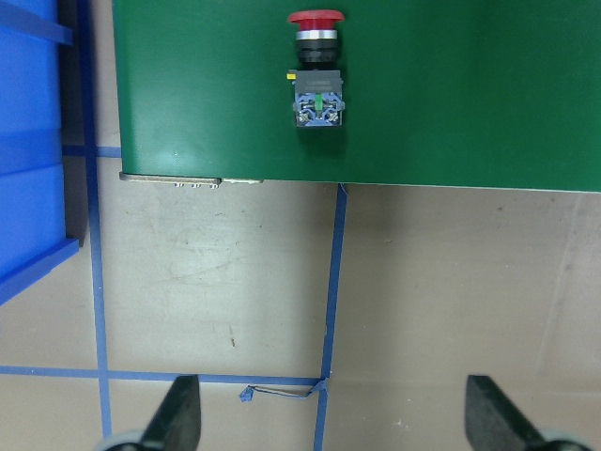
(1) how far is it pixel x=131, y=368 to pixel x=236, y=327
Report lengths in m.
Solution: I get 0.123 metres.
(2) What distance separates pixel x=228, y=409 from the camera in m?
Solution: Looks like 0.485 metres.
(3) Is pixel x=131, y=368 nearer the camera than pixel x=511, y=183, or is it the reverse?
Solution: It's pixel x=511, y=183.
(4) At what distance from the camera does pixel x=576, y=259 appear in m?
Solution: I'd say 0.455 metres.
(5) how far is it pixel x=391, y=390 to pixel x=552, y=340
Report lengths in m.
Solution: Straight line: 0.186 metres.
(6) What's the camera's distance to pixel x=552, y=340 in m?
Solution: Close to 0.478 metres.
